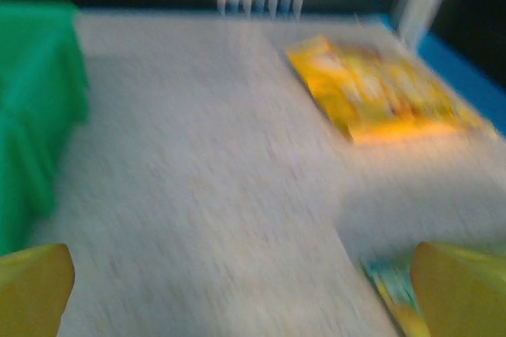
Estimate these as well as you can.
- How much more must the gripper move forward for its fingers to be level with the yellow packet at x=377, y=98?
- 8.0 inches more.
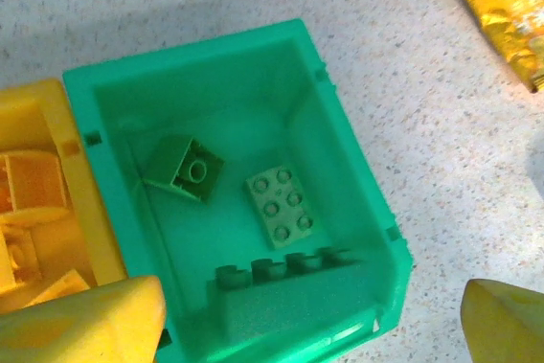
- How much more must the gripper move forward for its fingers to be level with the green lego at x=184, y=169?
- 4.8 inches more.
